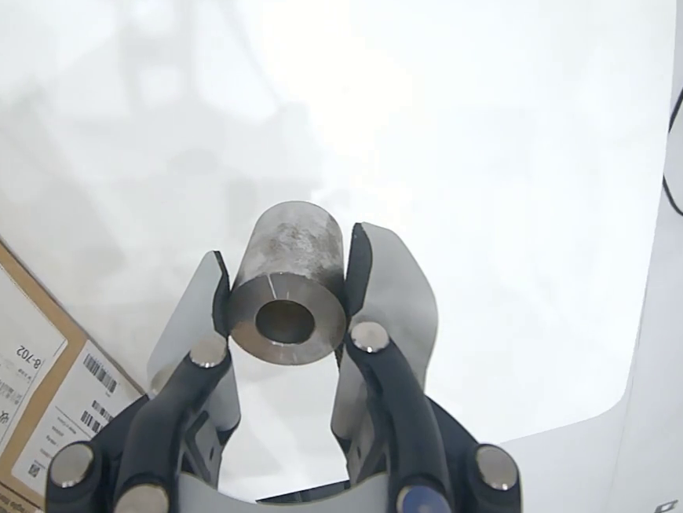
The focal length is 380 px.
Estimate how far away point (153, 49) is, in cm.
17.4
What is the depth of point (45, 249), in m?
0.228
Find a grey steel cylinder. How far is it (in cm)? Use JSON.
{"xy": [285, 302], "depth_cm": 11.5}
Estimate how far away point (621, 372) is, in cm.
30.1
